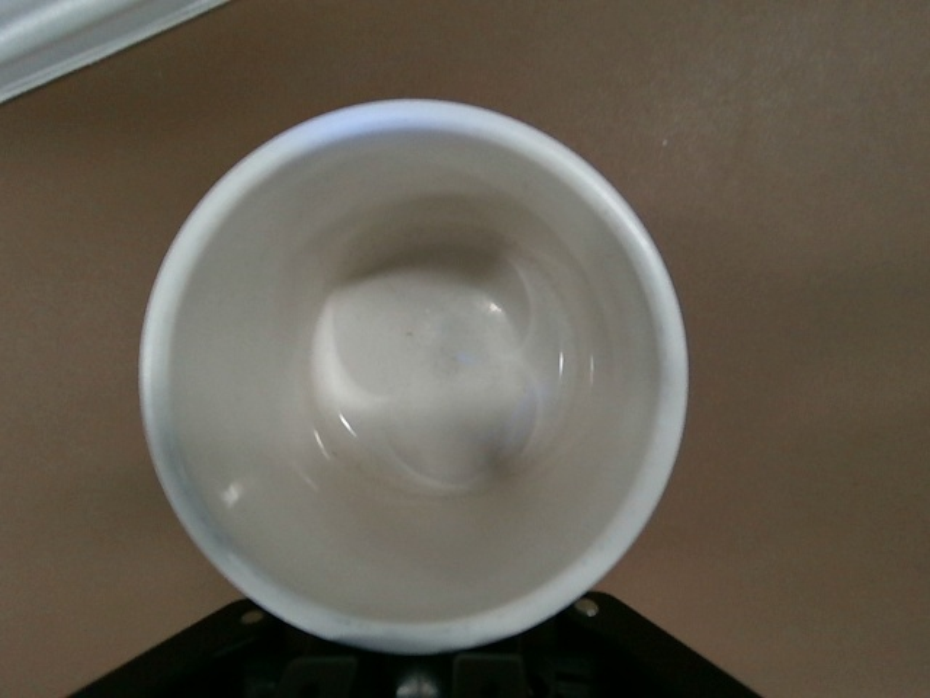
Question: Please work out how wide the white mug located at [414, 362] is. Answer in cm. A rough figure will do. Say it as you would aloud.
Answer: Ten centimetres

Question: Depth to the white mug located at [414, 362], please. Answer in cm. A rough figure will do. Say it as you would aloud.
Answer: Eighteen centimetres

